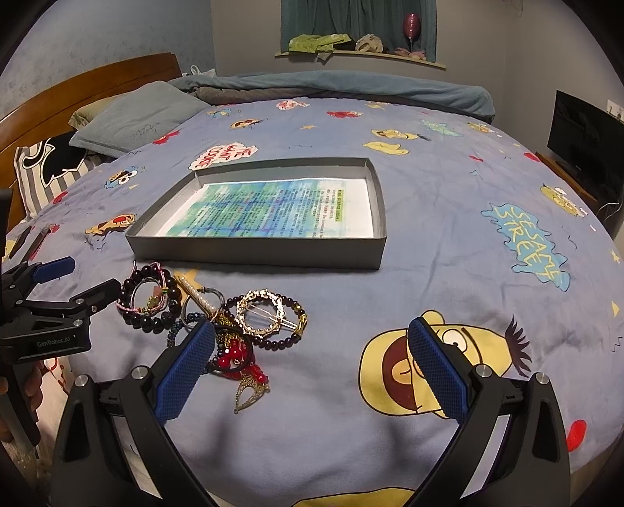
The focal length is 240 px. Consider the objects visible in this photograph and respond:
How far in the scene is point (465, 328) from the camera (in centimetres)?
16.0

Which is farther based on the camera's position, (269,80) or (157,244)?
(269,80)

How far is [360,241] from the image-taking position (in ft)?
0.619

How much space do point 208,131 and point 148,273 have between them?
65.6 centimetres

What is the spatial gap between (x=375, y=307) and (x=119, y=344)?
254 mm

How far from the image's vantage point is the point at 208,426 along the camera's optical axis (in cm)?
13.4

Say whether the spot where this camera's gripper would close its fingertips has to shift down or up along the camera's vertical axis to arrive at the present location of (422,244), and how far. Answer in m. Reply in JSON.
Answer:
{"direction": "up", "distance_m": 0.049}

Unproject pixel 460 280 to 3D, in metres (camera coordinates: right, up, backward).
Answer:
(0.135, -0.022, -0.183)

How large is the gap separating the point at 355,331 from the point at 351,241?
71 mm

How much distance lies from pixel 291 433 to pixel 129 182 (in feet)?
2.036

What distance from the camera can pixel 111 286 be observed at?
14.4 cm

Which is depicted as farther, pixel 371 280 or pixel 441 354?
pixel 371 280

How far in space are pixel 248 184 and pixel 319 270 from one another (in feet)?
0.740

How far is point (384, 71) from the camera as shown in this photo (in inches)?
65.28

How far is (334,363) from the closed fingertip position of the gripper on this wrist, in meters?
0.054

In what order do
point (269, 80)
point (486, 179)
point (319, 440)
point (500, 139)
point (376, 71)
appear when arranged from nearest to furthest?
point (319, 440), point (486, 179), point (500, 139), point (269, 80), point (376, 71)

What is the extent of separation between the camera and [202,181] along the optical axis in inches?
14.89

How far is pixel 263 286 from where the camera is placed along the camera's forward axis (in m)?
0.212

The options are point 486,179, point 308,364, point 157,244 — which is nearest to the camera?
point 308,364

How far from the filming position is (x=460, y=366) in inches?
2.64

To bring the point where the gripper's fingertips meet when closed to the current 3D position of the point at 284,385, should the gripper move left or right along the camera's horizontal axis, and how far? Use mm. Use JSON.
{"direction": "left", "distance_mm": 19}

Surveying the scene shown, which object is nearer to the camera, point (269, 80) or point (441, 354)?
point (441, 354)

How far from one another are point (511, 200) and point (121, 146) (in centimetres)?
112.8

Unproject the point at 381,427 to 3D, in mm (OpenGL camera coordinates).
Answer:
(49, -116, -126)

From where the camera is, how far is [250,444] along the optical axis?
125mm

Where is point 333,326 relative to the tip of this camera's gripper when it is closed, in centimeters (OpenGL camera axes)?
(1.8, -1.7, -4.8)

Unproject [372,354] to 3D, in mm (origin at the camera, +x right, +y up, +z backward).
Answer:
(46, -71, -159)
